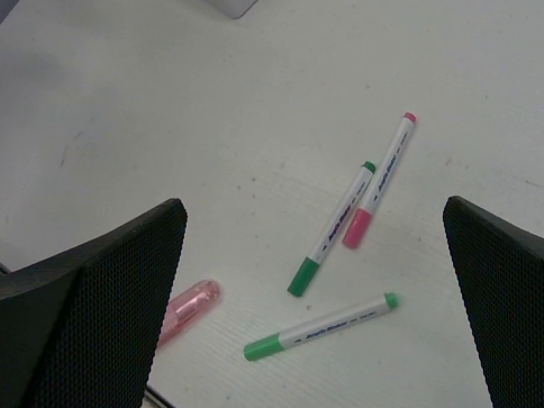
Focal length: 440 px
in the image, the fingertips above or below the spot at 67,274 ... Above
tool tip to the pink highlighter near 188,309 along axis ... 5cm
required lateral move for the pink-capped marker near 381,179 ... Right
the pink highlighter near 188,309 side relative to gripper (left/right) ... Left
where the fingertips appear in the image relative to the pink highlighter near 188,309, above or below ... Above
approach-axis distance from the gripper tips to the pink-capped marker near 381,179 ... 13cm
